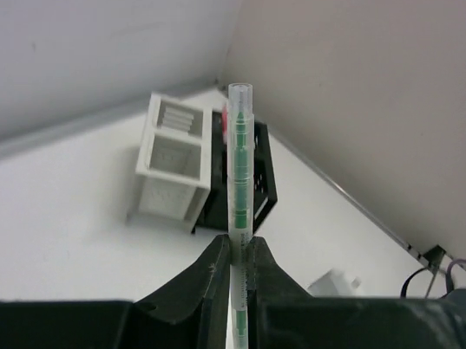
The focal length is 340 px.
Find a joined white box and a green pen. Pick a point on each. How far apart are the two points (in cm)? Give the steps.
Joined white box: at (173, 179), depth ≈ 47.6 cm
Green pen: at (239, 167), depth ≈ 12.3 cm
Difference across the image ≈ 10.8 cm
Depth difference = 47.6 - 12.3 = 35.3 cm
Total distance = sqrt(difference across the image^2 + depth difference^2) = sqrt(10.8^2 + 35.3^2) = 36.9 cm
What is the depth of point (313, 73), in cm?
80.1
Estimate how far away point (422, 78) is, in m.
0.674
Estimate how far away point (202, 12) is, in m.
0.753
